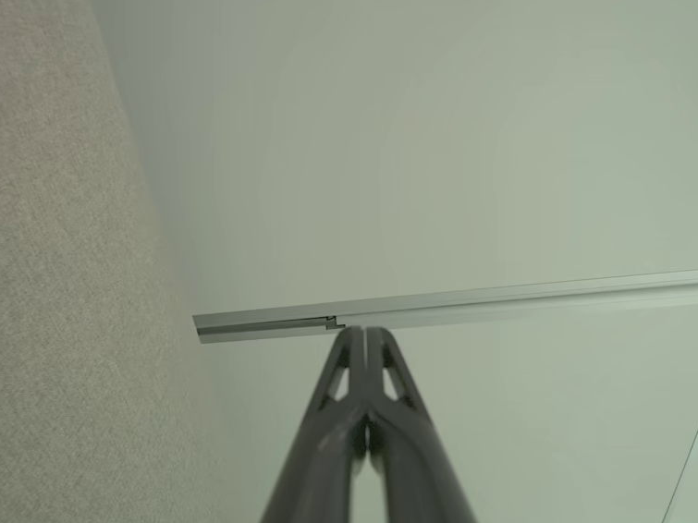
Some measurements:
Q1. Where along the depth axis is pixel (x=328, y=77), counting from the camera? In cm, please. Return JSON.
A1. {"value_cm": 63.4}

Q2. Depth estimate for pixel (x=8, y=271), please. In cm, please. Return JSON.
A2. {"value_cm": 20.6}

Q3. How far is pixel (x=42, y=65) from where the picture was taken? In cm, please. Return JSON.
A3. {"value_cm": 25.9}

Q4. What's the range from the camera to pixel (x=534, y=482)? In cm, please. Return JSON.
A4. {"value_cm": 95.4}

Q5. How far does pixel (x=56, y=54) lie from the point of view of this shot? In cm, please. Return JSON.
A5. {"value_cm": 27.6}

Q6. Distance of pixel (x=667, y=478) from the lens? In cm, please. Return JSON.
A6. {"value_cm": 95.6}

